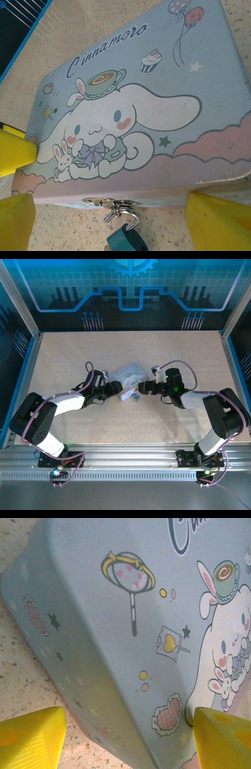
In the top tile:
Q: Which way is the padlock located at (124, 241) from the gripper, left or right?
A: right
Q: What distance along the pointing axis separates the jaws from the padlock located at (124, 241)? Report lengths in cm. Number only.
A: 2.3
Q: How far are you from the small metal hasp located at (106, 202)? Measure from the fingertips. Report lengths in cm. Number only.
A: 3.0
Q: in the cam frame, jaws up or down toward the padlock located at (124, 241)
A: down
